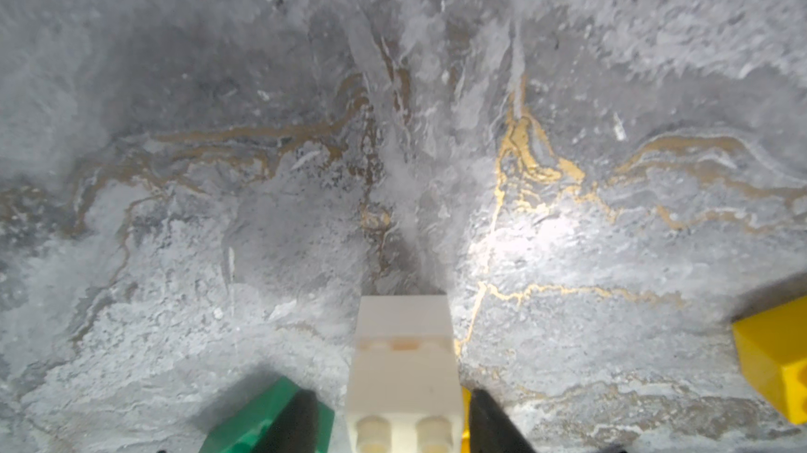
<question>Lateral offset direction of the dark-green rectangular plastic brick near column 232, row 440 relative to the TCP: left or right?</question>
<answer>To grasp the dark-green rectangular plastic brick near column 232, row 440, the jaws have to slide left.</answer>
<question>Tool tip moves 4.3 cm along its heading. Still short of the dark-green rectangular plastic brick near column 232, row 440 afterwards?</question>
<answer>Nope.</answer>
